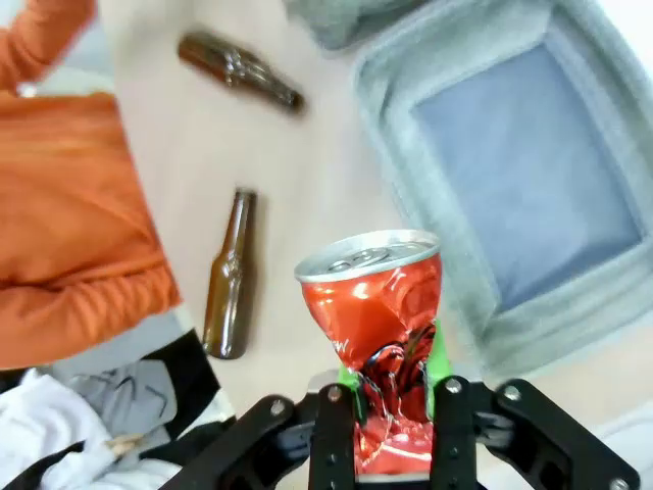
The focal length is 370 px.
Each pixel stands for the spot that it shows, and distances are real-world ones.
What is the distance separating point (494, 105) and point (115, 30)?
0.650 metres

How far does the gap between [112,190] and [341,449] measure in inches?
21.58

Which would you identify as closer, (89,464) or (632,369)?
(632,369)

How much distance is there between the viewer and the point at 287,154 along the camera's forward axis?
0.398 m

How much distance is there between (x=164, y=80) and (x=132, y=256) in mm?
270

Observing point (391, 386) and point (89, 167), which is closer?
point (391, 386)

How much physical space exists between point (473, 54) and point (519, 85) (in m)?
0.052

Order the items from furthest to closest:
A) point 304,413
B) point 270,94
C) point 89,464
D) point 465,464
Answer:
point 89,464, point 270,94, point 304,413, point 465,464

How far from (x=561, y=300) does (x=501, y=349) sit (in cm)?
7.1

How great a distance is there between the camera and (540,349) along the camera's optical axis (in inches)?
11.70

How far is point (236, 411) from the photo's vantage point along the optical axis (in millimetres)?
470

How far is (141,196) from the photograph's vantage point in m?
0.532

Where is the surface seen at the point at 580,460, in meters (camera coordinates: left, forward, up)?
(-0.061, 0.064, -0.051)

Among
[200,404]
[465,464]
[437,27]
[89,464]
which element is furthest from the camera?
[200,404]

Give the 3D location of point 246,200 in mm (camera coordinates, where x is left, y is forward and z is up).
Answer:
(87, 391, 54)

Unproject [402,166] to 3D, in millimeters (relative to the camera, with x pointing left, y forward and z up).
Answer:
(-71, 334, 78)

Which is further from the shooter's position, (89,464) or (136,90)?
(136,90)

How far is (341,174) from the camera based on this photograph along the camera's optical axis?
0.375m

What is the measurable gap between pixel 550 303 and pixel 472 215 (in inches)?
4.29

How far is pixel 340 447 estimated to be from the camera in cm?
8.5

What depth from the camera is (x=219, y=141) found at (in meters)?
0.436

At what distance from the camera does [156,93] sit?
1.571ft

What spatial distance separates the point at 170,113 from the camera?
1.538 feet
